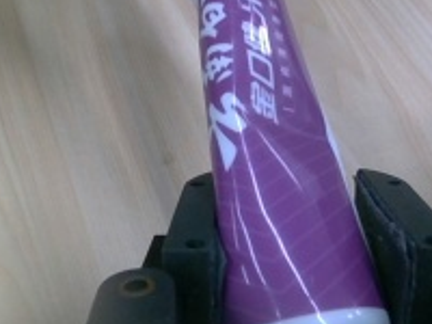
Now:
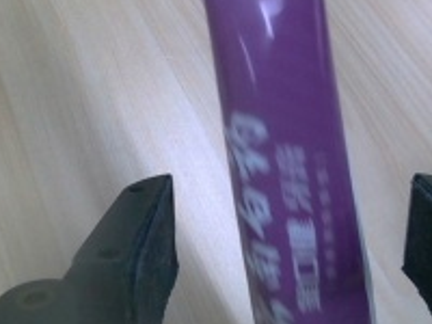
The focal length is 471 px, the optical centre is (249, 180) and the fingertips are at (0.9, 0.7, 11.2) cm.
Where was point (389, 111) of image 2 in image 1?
[404, 68]
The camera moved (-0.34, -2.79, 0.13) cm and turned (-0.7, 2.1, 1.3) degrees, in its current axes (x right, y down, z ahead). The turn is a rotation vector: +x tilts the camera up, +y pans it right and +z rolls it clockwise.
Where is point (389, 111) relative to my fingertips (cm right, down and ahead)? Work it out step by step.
In image 1: (404, 68)
Lens distortion: small
With the camera's turn undone = (404, 68) rotated by (0.7, -2.1, -1.3) degrees = (383, 60)
Shift in y = 60 - 111 = -51 px
Pixels from centre = 60 - 180 = -120 px
Depth = (focal length * move down - pixels from centre * move ahead) / shift = (471 * (-2.79) - (-120) * 0.13) / (-51) = (-1314.09 - (-15.6)) / (-51) = -1298.49 / (-51) = 25.5 cm
Right of the camera = (x - centre x) * depth / focal length = (389 - 249) * 25.5 / 471 = 7.6 cm
Down from the camera = (y - centre y) * depth / focal length = (111 - 180) * 25.5 / 471 = -3.7 cm
Offset = (right, down, depth) - fingertips = (7.6, -3.7, 25.5) - (0.9, 0.7, 11.2) = (6.7, -4.4, 14.3) cm
Between the fingers? no
